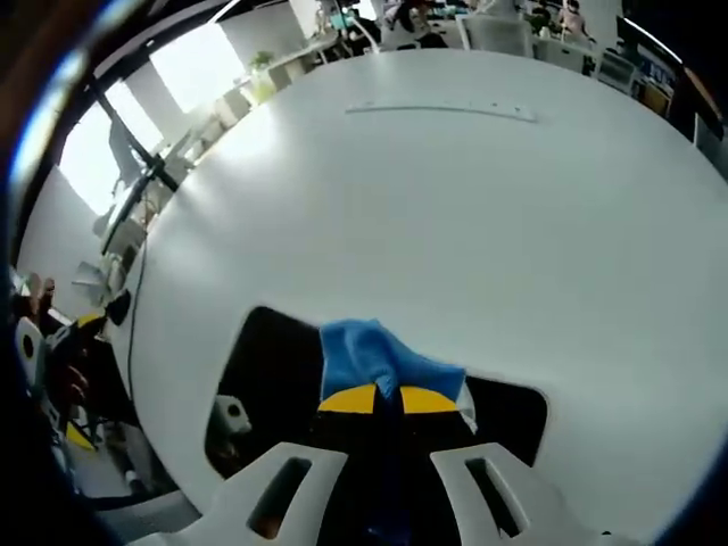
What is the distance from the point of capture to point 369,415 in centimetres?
7.7

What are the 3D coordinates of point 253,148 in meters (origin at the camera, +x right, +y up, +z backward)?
(-0.235, 0.247, -0.360)

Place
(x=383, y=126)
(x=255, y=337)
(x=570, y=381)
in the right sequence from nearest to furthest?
(x=570, y=381), (x=255, y=337), (x=383, y=126)

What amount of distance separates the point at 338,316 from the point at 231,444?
0.459ft

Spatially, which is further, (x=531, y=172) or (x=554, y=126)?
(x=554, y=126)

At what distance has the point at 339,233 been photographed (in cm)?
19.8

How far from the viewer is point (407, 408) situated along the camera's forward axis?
8.3cm

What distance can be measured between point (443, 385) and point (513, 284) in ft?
0.28

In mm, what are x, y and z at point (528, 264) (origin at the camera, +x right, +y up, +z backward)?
(106, 10, -146)

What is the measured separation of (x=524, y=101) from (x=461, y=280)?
35.1 cm

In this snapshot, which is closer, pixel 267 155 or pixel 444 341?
pixel 444 341

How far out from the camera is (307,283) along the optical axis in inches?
7.19

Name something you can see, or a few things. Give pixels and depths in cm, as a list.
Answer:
- crumpled blue cleaning cloth [362,355]: 11.5 cm

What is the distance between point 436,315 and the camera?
0.485 ft

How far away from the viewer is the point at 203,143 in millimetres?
2951

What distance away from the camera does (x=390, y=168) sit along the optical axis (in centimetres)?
22.2

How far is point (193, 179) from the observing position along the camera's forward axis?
410 mm

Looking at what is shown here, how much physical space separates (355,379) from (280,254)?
140 millimetres
